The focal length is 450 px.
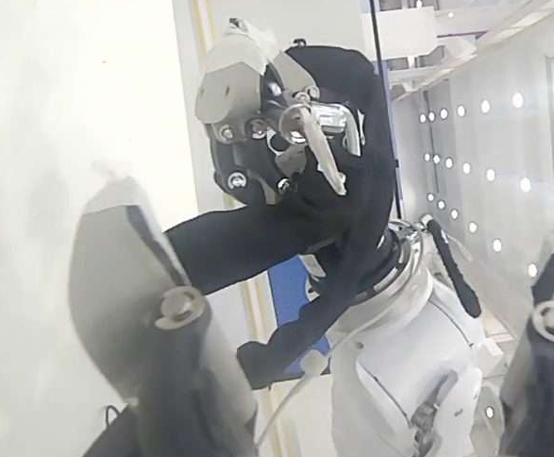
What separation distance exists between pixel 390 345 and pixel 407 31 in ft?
19.41

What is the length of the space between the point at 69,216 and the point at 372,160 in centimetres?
30.3

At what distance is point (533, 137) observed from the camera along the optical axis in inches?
207.81

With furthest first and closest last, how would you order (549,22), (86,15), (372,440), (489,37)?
1. (489,37)
2. (549,22)
3. (86,15)
4. (372,440)

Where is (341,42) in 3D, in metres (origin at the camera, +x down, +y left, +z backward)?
(-1.191, -0.395, -2.818)

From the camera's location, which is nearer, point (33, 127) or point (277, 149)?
point (277, 149)

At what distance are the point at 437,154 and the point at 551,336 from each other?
24.188 feet

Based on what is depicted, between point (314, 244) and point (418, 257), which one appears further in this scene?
point (418, 257)

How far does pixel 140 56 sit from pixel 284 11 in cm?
253.2

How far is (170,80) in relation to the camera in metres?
0.70

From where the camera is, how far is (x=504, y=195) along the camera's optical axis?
6100 mm

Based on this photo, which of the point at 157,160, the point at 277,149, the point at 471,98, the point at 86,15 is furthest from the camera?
the point at 471,98

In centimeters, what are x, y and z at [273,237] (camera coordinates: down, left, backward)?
(0.4, 0.1, -23.4)

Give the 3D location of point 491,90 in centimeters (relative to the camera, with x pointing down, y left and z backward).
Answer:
(-200.1, -303.9, -595.3)

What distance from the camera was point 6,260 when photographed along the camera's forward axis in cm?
35.9

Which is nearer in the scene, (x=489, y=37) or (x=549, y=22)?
(x=549, y=22)

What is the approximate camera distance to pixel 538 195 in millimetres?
5386

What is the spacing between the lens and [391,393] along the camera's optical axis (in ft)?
0.95

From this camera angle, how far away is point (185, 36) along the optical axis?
281.2 centimetres

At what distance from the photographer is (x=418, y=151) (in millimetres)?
6944

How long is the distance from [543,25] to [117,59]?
5.83m

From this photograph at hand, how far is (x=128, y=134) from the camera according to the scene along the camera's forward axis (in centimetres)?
56.3

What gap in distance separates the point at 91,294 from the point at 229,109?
0.442 ft
